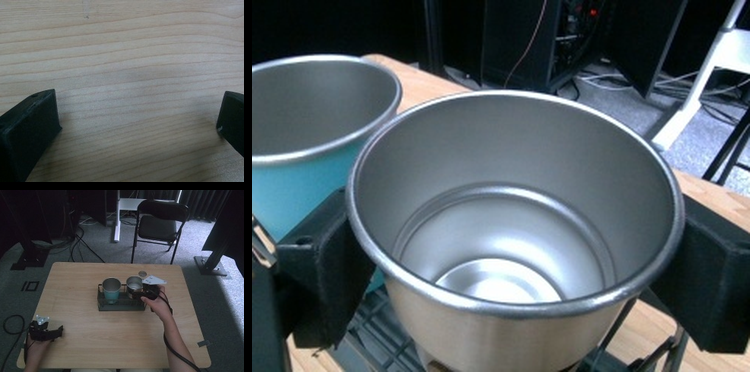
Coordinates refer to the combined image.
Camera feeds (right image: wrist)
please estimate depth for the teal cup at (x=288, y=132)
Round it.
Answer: ~17 centimeters
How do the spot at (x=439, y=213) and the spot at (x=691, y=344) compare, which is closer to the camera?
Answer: The spot at (x=439, y=213)
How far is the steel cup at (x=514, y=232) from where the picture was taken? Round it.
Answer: ~13 centimeters
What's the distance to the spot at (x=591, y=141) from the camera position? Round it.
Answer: ~10 centimeters
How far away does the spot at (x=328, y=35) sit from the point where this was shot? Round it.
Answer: ~111 centimeters
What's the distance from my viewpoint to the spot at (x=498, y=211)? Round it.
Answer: ~12 centimeters
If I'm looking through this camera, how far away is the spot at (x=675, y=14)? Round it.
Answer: ~131 centimeters
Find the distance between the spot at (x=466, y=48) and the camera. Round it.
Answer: ~145 centimeters
